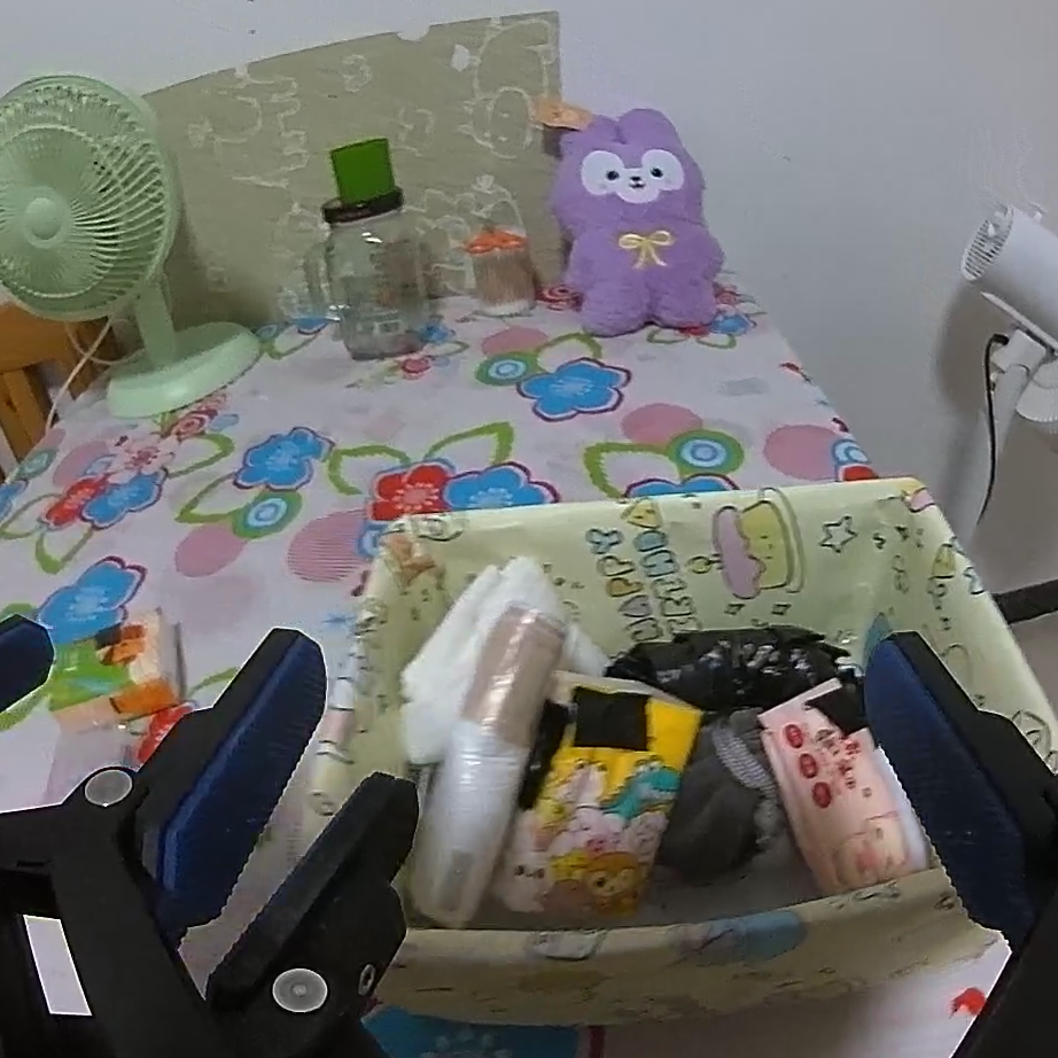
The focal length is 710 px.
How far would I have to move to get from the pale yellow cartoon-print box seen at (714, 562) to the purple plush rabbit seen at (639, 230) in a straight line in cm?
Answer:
39.3
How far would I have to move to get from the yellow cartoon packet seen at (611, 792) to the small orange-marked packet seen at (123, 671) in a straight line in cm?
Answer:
24.6
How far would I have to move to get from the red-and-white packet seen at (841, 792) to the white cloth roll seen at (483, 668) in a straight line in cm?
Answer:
11.3
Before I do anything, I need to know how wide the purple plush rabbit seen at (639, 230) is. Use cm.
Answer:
12.2
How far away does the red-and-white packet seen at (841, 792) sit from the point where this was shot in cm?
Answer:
18.5
